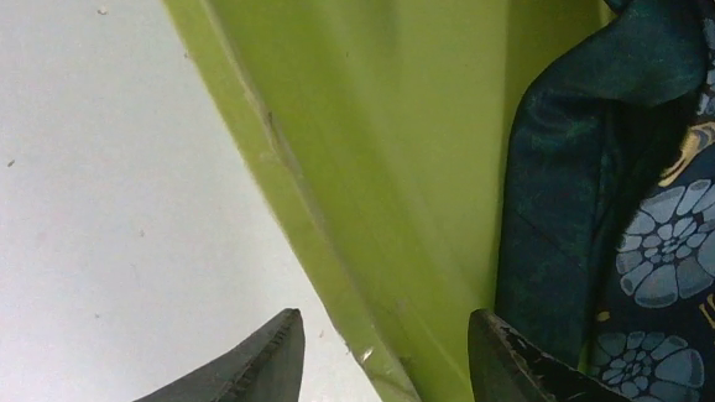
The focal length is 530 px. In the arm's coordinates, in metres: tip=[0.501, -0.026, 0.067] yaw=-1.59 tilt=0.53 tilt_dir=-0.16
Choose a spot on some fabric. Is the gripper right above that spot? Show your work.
Fabric: at (688, 123)
Where the gripper would land: (383, 316)
Offset right in the image ≈ 0.092 m
Offset up in the image ≈ 0.050 m
Image right, in the arm's axes = (cos(yaw), sin(yaw)) = (cos(-1.59), sin(-1.59)) = (-0.019, -1.000)
Image up, in the arm's axes = (-sin(yaw), cos(yaw)) = (1.000, -0.019)
Move = offset right * image right + offset up * image up = 0.092 * (-0.019, -1.000) + 0.050 * (1.000, -0.019) = (0.048, -0.093) m
Goal = tip + move = (0.501, -0.026) + (0.048, -0.093) = (0.549, -0.119) m
Distance to move = sqrt(0.048^2 + (-0.093)^2) = 0.105 m
Lined up (within 0.02 m)? 0.105 >= 0.02, so no
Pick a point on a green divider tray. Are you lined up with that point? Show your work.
Green divider tray: at (368, 55)
Where the gripper would land: (383, 316)
Offset right in the image ≈ 0.000 m
Offset up in the image ≈ 0.069 m
Image right, in the arm's axes = (cos(yaw), sin(yaw)) = (cos(-1.59), sin(-1.59)) = (-0.019, -1.000)
Image up, in the arm's axes = (-sin(yaw), cos(yaw)) = (1.000, -0.019)
Move = offset right * image right + offset up * image up = 0.000 * (-0.019, -1.000) + 0.069 * (1.000, -0.019) = (0.069, -0.001) m
Goal = tip + move = (0.501, -0.026) + (0.069, -0.001) = (0.570, -0.027) m
Distance to move = sqrt(0.069^2 + (-0.001)^2) = 0.069 m
Lined up (within 0.02 m)? 0.069 >= 0.02, so no
